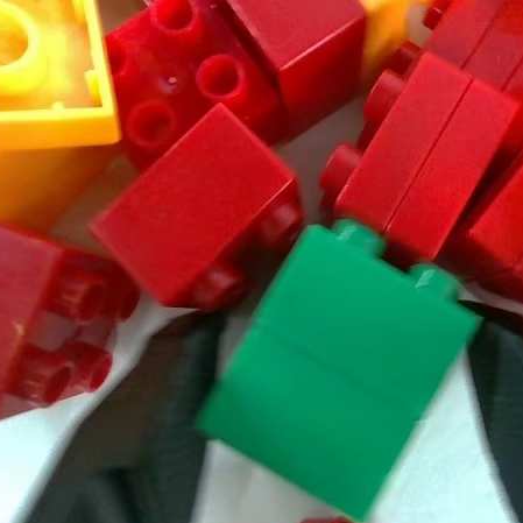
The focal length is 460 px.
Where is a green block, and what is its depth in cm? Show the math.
Position in the image: (340, 364)
Edge pixels: (277, 472), (394, 269)
Span in pixels = sqrt((394 - 277)^2 + (472 - 269)^2) = 234 px
Actual span ≈ 3.9 cm
Depth = focal length * actual span / span in pixels = 460 * 3.9 / 234 = 7.7 cm
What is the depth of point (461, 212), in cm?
8.8
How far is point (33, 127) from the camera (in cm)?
6.6
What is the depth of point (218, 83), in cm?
8.5
